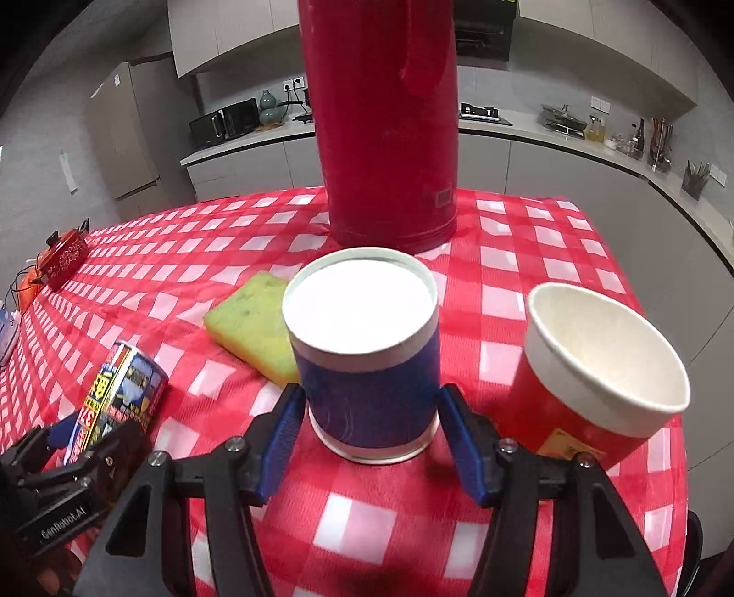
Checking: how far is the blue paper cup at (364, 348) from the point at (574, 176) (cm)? 160 centimetres
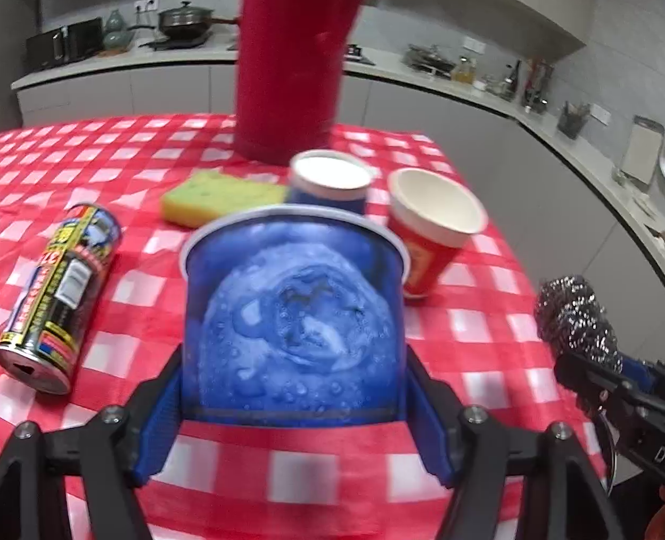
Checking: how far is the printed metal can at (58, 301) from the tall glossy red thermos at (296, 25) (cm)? 31 centimetres
